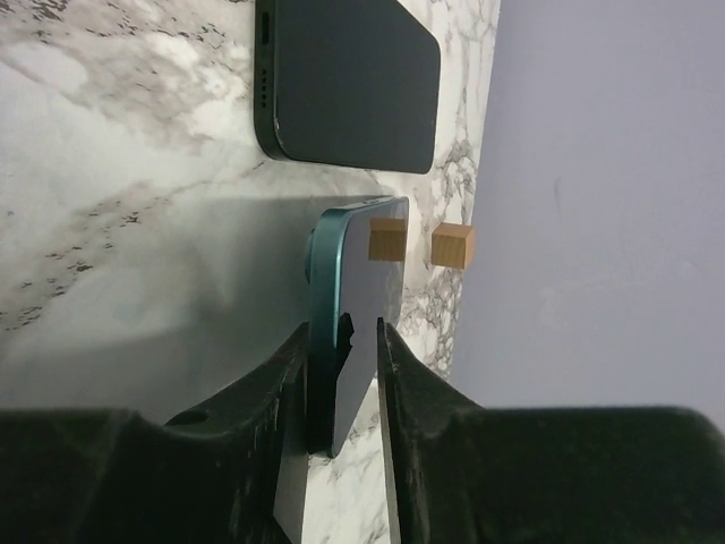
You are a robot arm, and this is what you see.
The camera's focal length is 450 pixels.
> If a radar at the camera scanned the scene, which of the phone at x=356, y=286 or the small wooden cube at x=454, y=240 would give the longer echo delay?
the small wooden cube
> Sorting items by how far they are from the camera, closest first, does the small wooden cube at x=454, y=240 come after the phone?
yes
